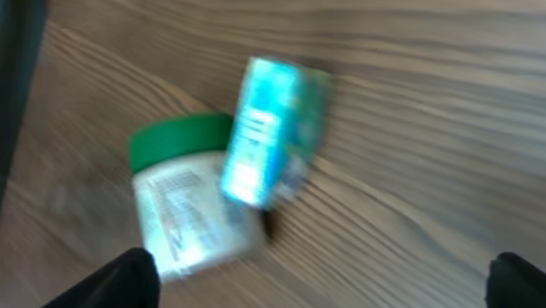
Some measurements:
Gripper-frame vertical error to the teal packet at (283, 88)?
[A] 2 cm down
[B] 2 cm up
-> A
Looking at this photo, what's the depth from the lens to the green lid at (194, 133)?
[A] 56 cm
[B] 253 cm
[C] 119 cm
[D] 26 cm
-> D
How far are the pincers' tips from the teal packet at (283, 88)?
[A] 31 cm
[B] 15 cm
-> B
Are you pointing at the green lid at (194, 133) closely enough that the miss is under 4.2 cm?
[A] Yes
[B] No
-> B
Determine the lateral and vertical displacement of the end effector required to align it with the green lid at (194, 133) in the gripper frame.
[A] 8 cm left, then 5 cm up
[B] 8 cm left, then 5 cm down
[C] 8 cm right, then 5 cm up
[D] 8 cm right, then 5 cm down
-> B
